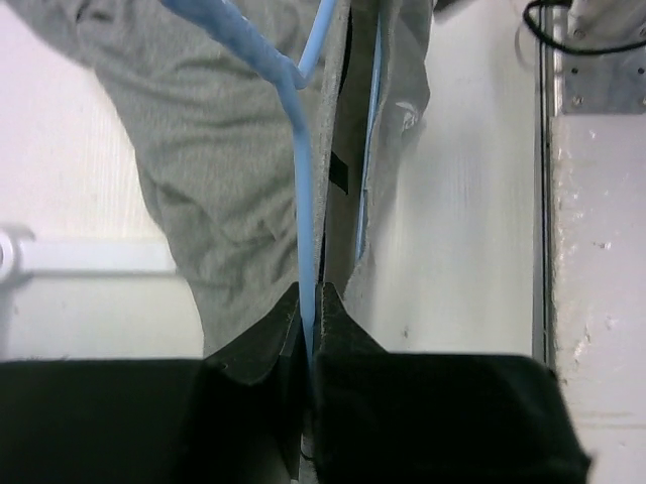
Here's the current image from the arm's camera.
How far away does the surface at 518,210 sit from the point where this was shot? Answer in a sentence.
The distance from the camera to the surface at 518,210 comes out to 36.6 centimetres.
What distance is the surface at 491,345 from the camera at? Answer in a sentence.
The surface at 491,345 lies at roughly 35.9 centimetres from the camera.
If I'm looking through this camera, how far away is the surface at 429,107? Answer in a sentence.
Measured from the camera, the surface at 429,107 is 37.4 centimetres away.
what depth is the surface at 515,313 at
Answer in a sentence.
In camera coordinates, the surface at 515,313 has a depth of 36.0 centimetres.
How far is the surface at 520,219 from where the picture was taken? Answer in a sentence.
Seen from the camera, the surface at 520,219 lies at a depth of 36.5 centimetres.
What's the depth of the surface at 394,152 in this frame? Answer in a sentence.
The surface at 394,152 has a depth from the camera of 35.5 centimetres.
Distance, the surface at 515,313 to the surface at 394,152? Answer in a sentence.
The distance separating the surface at 515,313 and the surface at 394,152 is roughly 18.3 centimetres.
